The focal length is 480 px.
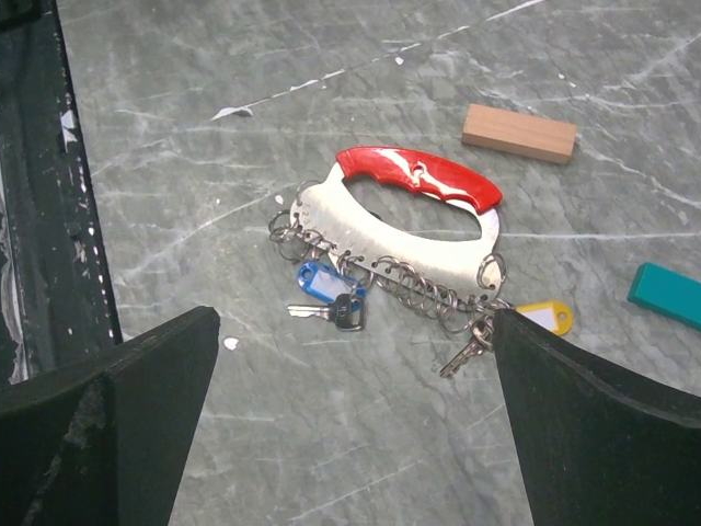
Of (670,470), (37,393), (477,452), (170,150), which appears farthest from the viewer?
(170,150)

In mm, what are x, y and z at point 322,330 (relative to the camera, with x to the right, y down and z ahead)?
(-18, 45, 319)

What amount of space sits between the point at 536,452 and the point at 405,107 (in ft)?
0.959

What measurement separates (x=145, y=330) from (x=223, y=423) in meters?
0.086

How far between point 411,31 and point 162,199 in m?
0.232

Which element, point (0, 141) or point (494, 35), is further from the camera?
point (0, 141)

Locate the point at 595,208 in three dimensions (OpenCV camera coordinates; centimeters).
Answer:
(16.7, -3.7, 31.6)

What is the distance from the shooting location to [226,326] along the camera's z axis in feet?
1.075

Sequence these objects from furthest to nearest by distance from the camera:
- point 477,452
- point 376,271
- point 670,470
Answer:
point 376,271
point 477,452
point 670,470

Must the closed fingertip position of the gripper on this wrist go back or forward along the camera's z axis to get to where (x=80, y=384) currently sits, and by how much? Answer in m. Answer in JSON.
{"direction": "back", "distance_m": 0.061}

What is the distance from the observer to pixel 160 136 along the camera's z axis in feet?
1.229

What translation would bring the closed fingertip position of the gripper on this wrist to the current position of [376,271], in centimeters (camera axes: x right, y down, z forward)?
(1.7, -1.2, 17.0)

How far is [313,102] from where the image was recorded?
36.5 centimetres

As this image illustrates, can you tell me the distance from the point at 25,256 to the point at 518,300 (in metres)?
0.354

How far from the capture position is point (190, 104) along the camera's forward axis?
37.9 centimetres

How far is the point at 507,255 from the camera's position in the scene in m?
0.316

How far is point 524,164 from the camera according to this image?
33.1cm

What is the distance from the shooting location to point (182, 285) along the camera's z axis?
0.340 m

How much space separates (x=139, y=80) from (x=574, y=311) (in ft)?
1.231

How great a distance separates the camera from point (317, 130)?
358 mm

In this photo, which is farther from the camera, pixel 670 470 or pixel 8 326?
pixel 8 326

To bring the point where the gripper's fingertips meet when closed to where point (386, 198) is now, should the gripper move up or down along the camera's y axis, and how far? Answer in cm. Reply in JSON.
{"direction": "up", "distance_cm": 6.3}

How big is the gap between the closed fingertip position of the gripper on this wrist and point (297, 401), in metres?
0.178

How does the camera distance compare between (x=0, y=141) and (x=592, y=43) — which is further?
(x=0, y=141)

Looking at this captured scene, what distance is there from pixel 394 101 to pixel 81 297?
0.269 m

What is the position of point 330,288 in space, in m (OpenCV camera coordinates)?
(-0.013, 0.017, 0.323)

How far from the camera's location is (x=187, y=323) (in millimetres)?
130
